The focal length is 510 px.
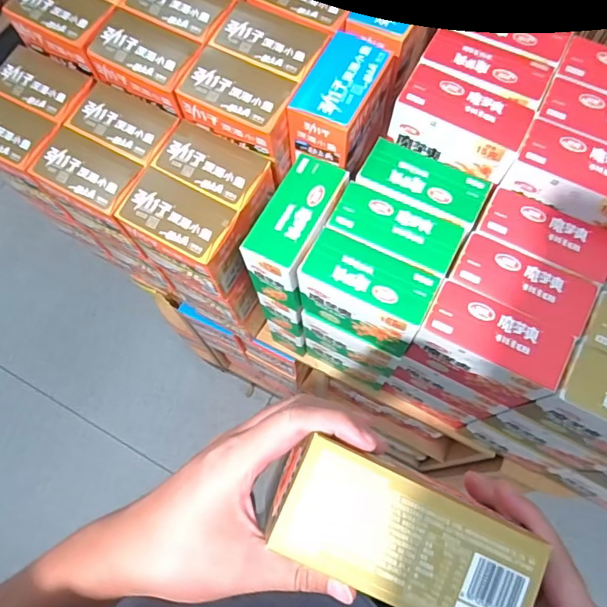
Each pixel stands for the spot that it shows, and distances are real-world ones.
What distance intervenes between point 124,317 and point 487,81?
1381 mm

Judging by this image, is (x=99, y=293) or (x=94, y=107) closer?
(x=94, y=107)

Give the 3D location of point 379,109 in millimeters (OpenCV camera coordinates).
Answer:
(91, -233, 613)

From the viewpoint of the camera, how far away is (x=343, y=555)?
253 millimetres

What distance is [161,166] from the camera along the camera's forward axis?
57.3 centimetres

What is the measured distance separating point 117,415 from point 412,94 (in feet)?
4.335

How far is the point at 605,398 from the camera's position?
1.539 feet

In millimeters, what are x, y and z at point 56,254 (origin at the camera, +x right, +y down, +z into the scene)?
(-839, -166, 1733)

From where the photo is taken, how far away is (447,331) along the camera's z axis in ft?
1.624

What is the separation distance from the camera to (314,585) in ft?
0.877

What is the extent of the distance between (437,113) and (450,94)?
0.028m

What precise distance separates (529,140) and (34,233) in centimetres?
168.4

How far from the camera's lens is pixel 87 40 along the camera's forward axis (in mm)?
580

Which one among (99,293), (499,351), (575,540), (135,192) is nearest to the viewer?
(499,351)

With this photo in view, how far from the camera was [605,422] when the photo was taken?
0.476m

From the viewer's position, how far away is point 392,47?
57.3cm

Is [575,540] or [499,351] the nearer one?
[499,351]

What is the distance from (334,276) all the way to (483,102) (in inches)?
9.46

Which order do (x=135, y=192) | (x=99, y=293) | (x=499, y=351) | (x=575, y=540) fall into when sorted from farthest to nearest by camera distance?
(x=99, y=293)
(x=575, y=540)
(x=135, y=192)
(x=499, y=351)

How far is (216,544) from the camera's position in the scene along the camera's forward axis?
0.265 meters

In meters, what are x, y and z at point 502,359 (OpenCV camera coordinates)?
(0.192, 0.055, 0.493)

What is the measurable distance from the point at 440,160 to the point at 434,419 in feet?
1.417

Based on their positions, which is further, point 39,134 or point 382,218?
point 39,134
